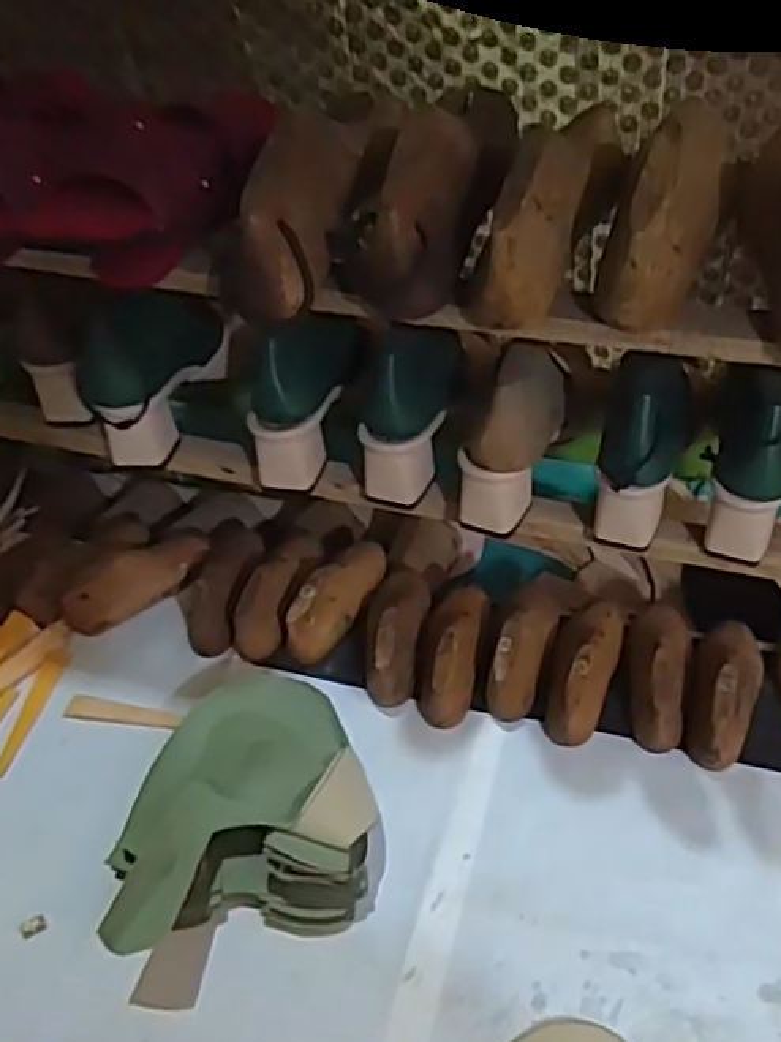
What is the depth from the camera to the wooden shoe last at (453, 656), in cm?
75.1
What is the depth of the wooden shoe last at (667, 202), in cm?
58.5
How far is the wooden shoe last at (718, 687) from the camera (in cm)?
71.1
